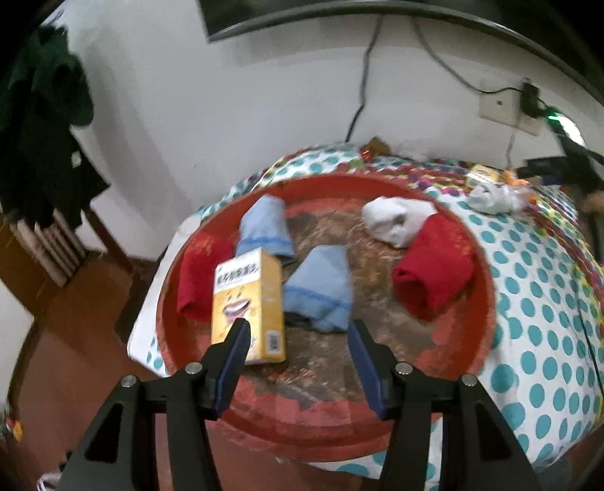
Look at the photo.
Could you estimate how far the spot at pixel (296, 398) is from the camera (centimetres)?
Answer:
Estimated at 15.9 centimeters.
Depth to the spot at pixel (412, 419), please. (in centimetres)
Answer:
5.0 centimeters or so.
Compute the depth of the spot at pixel (202, 305) in camera coordinates. (in centimetres)
Answer:
Its depth is about 19.3 centimeters.
distance the spot at pixel (107, 313) and the spot at pixel (129, 234)
(in centimetres)
Answer:
I get 59.5 centimeters.
Tell me the distance from the viewpoint to the spot at pixel (247, 241). (in centimetres)
Answer:
It's roughly 24.8 centimeters from the lens.
